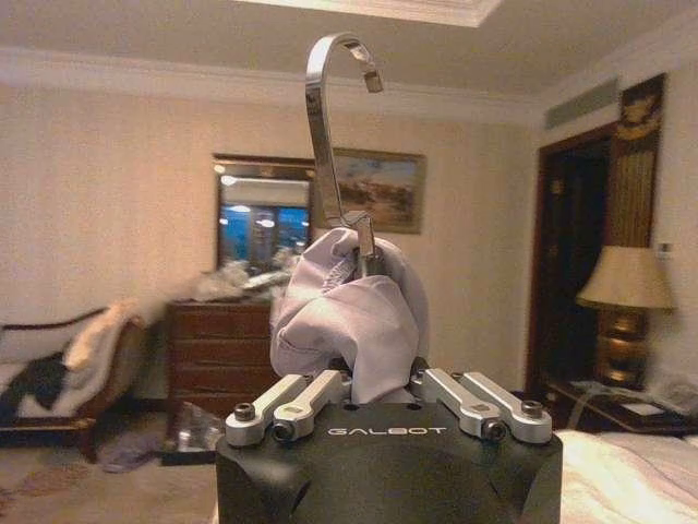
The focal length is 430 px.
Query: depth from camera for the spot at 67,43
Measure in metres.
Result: Approximately 2.79 m.
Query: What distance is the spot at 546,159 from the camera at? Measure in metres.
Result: Approximately 3.39 m.
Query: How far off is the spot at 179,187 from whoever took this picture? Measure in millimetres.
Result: Approximately 3155 mm.
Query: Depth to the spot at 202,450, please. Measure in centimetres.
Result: Approximately 253 cm.
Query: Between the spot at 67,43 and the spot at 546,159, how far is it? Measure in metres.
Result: Approximately 3.52 m.
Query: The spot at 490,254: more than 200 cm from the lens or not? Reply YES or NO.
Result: YES.
